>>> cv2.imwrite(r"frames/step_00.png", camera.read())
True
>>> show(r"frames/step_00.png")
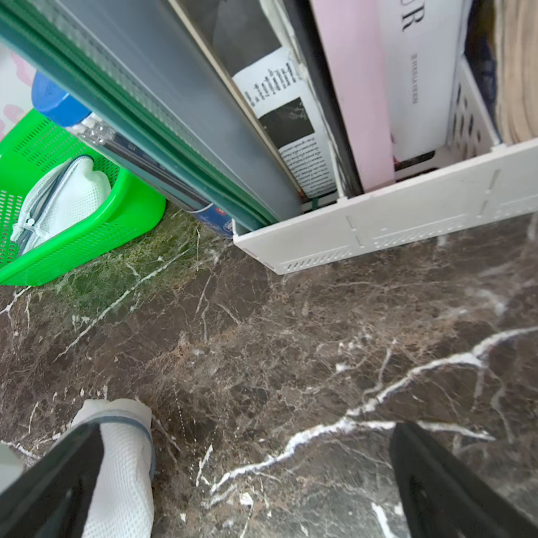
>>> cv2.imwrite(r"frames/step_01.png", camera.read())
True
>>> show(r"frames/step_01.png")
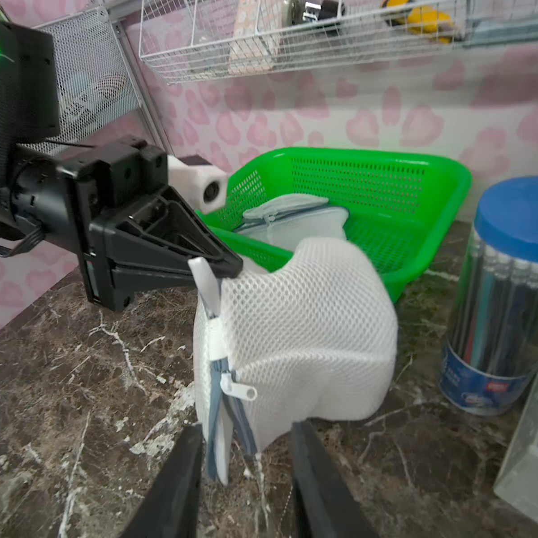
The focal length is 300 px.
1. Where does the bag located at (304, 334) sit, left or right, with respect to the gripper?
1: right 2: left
1
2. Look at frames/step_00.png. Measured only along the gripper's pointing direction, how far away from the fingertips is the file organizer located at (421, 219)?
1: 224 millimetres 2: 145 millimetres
2
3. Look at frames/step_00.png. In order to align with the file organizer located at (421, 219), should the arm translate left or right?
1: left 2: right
2
